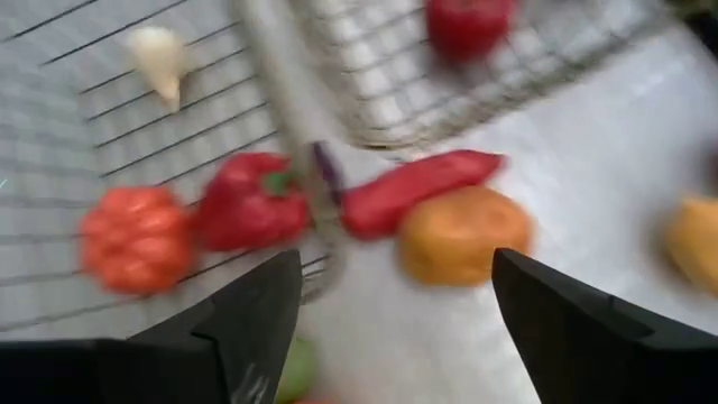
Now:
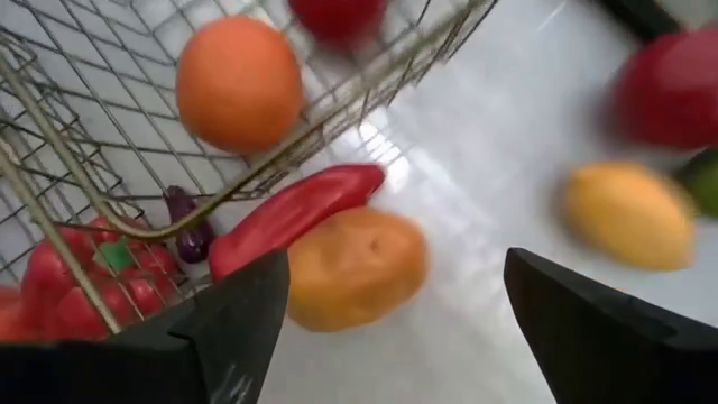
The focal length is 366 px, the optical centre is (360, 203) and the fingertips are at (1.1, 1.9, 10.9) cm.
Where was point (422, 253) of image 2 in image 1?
[526, 239]
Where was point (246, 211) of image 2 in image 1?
[380, 171]
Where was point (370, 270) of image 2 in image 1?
[487, 236]
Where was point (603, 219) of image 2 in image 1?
[705, 249]
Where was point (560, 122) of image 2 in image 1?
[667, 165]
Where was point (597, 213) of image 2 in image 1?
[700, 243]
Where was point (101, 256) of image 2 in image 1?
[264, 180]
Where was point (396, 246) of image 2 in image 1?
[510, 224]
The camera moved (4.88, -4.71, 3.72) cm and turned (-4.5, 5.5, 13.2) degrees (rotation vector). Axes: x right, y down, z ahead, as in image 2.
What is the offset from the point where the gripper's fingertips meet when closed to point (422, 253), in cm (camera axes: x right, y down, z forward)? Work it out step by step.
In image 1: (526, 239)
Lens distortion: small
Corrected for the turn = (526, 239) rotated by (4.5, -5.5, -13.2) degrees = (486, 176)
Disparity in y = 176 - 253 = -77 px
Pixels from centre = 176 - 203 = -27 px
Depth = (focal length * move down - pixels from centre * move ahead) / disparity = (366 * (-4.71) - (-27) * 3.72) / (-77) = (-1723.86 - (-100.44)) / (-77) = -1623.42 / (-77) = 21.1 cm
Right of the camera = (x - centre x) * depth / focal length = (422 - 360) * 21.1 / 366 = 3.6 cm
Down from the camera = (y - centre y) * depth / focal length = (253 - 203) * 21.1 / 366 = 2.9 cm
From the fingertips = (right, down, depth) - fingertips = (3.6, 2.9, 21.1) - (1.1, 1.9, 10.9) = (2.5, 1.0, 10.2) cm
Between the fingers? no
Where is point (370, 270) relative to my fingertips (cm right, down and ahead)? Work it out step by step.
In image 1: (487, 236)
Lens distortion: small
Corrected for the turn = (487, 236) rotated by (4.5, -5.5, -13.2) degrees = (450, 182)
Disparity in y = 182 - 270 = -88 px
Pixels from centre = 182 - 203 = -21 px
Depth = (focal length * move down - pixels from centre * move ahead) / disparity = (366 * (-4.71) - (-21) * 3.72) / (-88) = (-1723.86 - (-78.12)) / (-88) = -1645.74 / (-88) = 18.7 cm
Right of the camera = (x - centre x) * depth / focal length = (370 - 360) * 18.7 / 366 = 0.5 cm
Down from the camera = (y - centre y) * depth / focal length = (270 - 203) * 18.7 / 366 = 3.4 cm
From the fingertips = (right, down, depth) - fingertips = (0.5, 3.4, 18.7) - (1.1, 1.9, 10.9) = (-0.6, 1.5, 7.8) cm
Between the fingers? no
